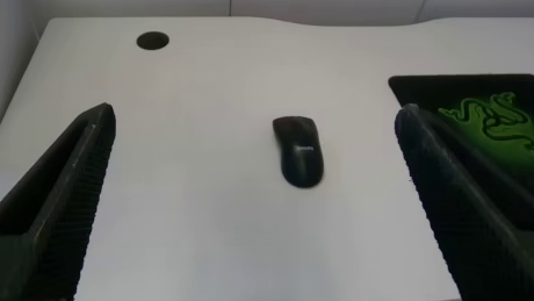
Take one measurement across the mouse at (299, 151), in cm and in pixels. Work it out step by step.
Physical size ≈ 4.9 cm
Edge pixels: (281, 155), (319, 147)
Size in the image = √((319 - 281)² + (155 - 147)²) = 39 px
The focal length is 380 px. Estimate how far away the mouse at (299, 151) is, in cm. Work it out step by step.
Depth = focal length × physical size / size in the image = 380 × 4.9 / 39 = 47.7 cm
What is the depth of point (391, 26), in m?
0.808
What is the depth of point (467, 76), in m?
0.641
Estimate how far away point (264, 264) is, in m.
0.402
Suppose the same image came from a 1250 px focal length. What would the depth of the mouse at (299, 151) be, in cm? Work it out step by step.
Depth = focal length × physical size / size in the image = 1250 × 4.9 / 39 = 157.1 cm
